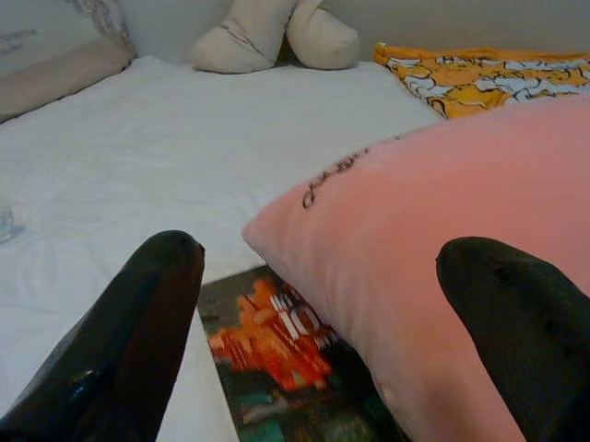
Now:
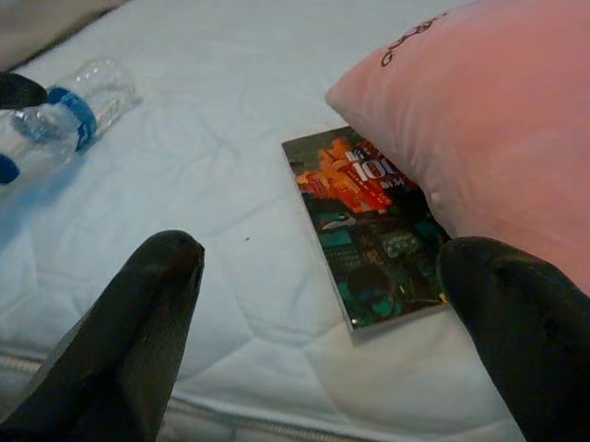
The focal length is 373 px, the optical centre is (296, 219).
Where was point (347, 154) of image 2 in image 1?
[271, 299]
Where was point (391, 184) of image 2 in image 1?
[327, 341]
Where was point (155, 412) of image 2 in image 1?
on the gripper
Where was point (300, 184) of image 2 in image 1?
[214, 350]
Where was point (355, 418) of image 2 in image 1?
out of view
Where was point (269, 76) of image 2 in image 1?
[182, 200]
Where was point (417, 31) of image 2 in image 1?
[339, 169]
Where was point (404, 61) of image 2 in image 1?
[328, 204]
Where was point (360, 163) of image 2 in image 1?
[289, 312]
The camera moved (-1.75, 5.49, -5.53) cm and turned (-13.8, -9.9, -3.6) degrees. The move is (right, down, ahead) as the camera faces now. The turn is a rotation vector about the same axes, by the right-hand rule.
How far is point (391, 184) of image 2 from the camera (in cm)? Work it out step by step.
Match in image 1: (327, 341)
Lens distortion: small
Without the rotation = (327, 341) rotated by (13.8, 9.9, 3.6) degrees = (386, 253)
Disparity in y = 253 - 184 = 69 px
Pixels from centre = 253 - 219 = 34 px
Depth = (focal length * move down - pixels from centre * move ahead) / disparity = (373 * 5.49 - 34 * (-5.53)) / 69 = (2047.77 - (-188.02)) / 69 = 2235.79 / 69 = 32.4 cm
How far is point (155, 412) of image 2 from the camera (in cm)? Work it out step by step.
Match in image 1: it moves with the camera, so can't triangulate
Estimated depth ~ 7.2 cm
